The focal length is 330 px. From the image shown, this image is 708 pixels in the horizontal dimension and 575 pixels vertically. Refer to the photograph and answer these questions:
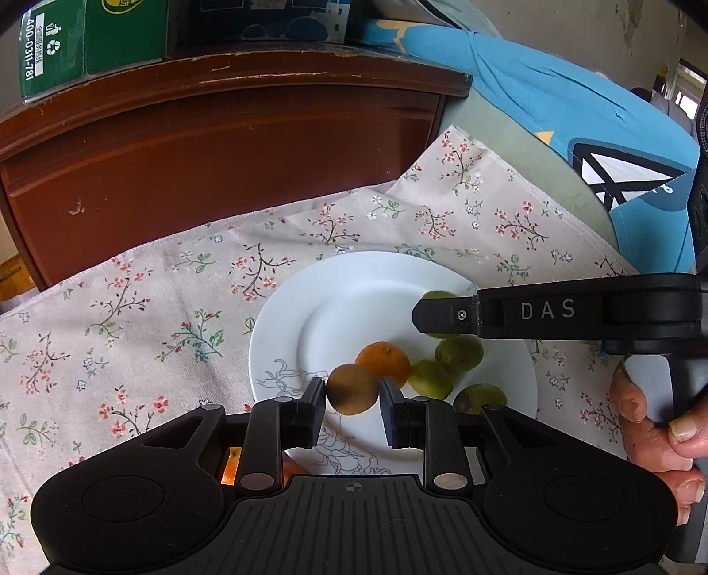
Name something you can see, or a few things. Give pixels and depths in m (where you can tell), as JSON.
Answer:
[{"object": "round brown fruit", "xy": [352, 385], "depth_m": 0.147}, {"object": "dark wooden cabinet", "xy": [221, 146], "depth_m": 0.231}, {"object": "green carton", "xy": [89, 40]}, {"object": "blue cushion", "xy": [575, 110], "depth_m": 0.214}, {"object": "cloth", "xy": [132, 309], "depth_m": 0.217}, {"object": "white plate", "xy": [354, 288], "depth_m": 0.262}]

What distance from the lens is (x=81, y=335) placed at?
0.626 feet

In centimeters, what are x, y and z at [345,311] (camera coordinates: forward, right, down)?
(24.6, -0.7, 0.4)

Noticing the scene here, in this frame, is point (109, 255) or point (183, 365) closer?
point (183, 365)

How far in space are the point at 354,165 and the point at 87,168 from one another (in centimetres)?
25.6

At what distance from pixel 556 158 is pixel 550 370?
199 mm

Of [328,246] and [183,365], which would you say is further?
[328,246]

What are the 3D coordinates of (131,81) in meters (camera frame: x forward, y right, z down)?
(0.139, -0.144, -0.145)

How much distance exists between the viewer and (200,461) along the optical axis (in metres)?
0.066

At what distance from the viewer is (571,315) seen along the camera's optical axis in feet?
0.284

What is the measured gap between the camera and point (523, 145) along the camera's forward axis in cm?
27.7

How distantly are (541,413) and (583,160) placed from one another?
0.740 ft

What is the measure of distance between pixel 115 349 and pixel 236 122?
19.6cm

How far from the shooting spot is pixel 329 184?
0.328 m

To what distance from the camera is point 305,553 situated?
0.132ft

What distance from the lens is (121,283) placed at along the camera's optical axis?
225 mm

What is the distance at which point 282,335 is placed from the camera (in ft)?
0.706

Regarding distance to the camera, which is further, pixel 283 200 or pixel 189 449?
pixel 283 200
